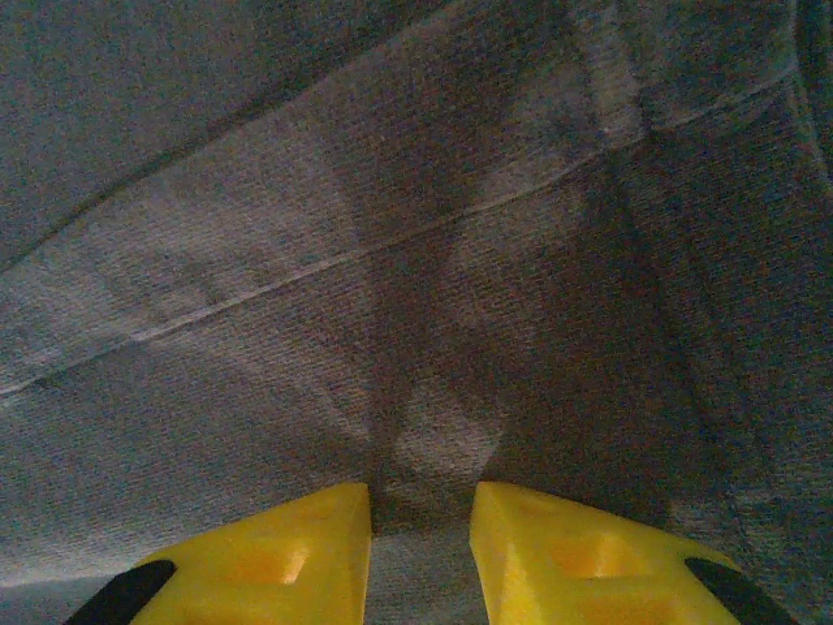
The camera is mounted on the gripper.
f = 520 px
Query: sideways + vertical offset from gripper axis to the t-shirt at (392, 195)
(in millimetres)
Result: Left: 6mm, then up: 53mm.
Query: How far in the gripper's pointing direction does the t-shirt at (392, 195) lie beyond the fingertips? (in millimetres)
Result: Approx. 14mm.
